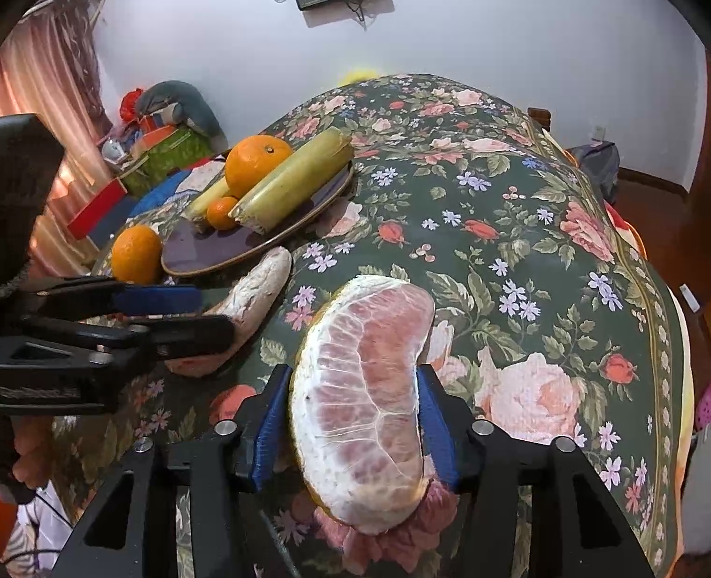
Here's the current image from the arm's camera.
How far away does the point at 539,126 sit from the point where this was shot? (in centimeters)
Approximately 38.6 centimeters.
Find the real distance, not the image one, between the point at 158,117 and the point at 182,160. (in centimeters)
Approximately 35.8 centimeters.
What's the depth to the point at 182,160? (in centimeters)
Approximately 131.5 centimeters.
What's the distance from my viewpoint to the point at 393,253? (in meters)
Approximately 0.167 meters.
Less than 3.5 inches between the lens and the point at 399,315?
Nope.
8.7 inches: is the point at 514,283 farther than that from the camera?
Nope.
